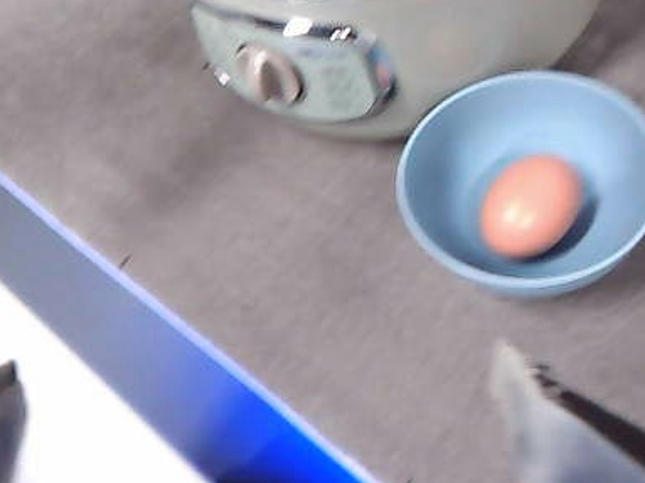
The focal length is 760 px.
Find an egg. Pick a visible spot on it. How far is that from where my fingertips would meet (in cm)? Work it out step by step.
Where the fingertips would meet: pixel (267, 379), depth ≈ 13.4 cm
Egg: pixel (533, 204), depth ≈ 37.0 cm
Ahead = object depth - fingertip depth = 37.0 - 13.4 = 23.6 cm
Right of the fingertips ≈ 12.9 cm
Down from the fingertips ≈ -4.0 cm
Distance = √(ahead² + right² + down²) = √(23.6² + 12.9² + (-4.0)²) = 27.2 cm
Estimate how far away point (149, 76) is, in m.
0.54
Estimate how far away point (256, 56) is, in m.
0.39
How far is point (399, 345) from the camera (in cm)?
39.4
